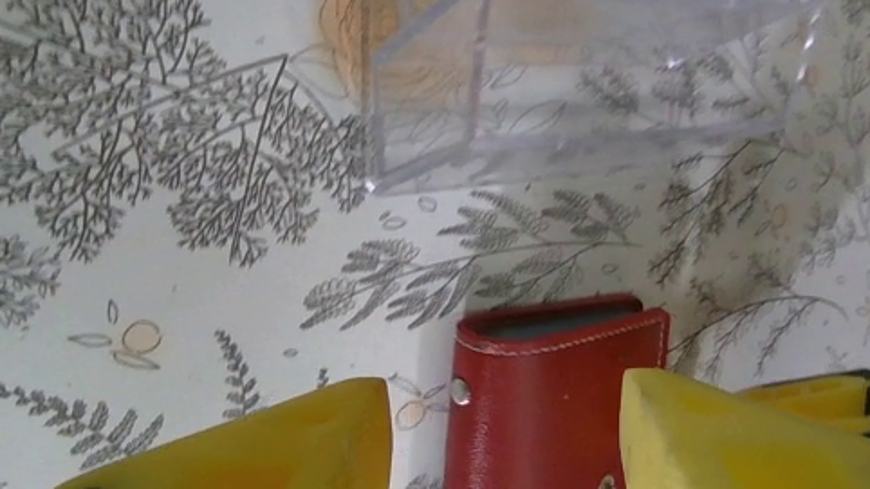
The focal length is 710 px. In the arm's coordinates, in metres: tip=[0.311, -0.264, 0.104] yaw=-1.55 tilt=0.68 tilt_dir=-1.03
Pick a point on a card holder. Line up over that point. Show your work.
Card holder: pixel (533, 479)
Going straight down, the gripper lands at: (290, 260)
Offset right in the picture ≈ 0.059 m
Offset up in the picture ≈ -0.069 m
Picture right, in the arm's axes = (cos(yaw), sin(yaw)) = (cos(-1.55), sin(-1.55)) = (0.021, -1.000)
Picture up, in the arm's axes = (-sin(yaw), cos(yaw)) = (1.000, 0.021)
Move = offset right × picture right + offset up × picture up = 0.059 × (0.021, -1.000) + (-0.069) × (1.000, 0.021) = (-0.068, -0.060) m
Target = tip + move = (0.311, -0.264) + (-0.068, -0.060) = (0.243, -0.324) m
Distance to move = √((-0.068)² + (-0.060)²) = 0.091 m
Lined up already (within 0.02 m)? 0.091 ≥ 0.02, so no
